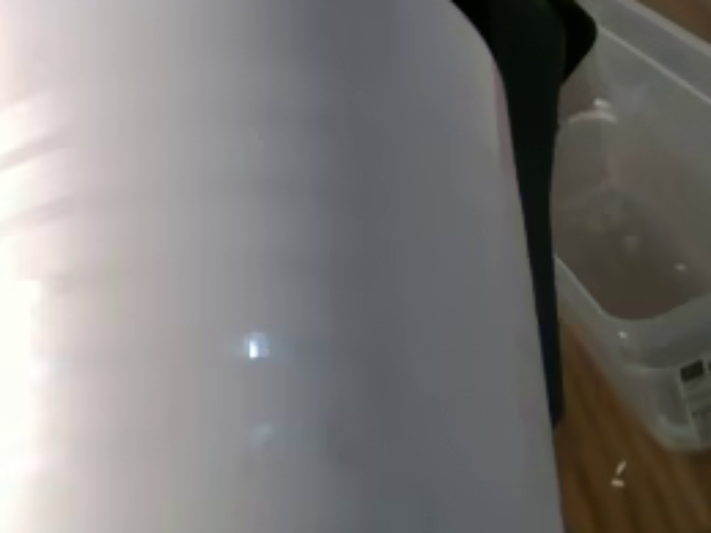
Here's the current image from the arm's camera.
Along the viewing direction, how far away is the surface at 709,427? 0.412 m, roughly.
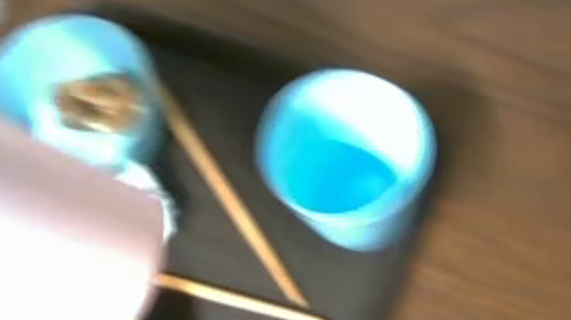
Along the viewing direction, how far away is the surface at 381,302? 0.373 m, roughly.
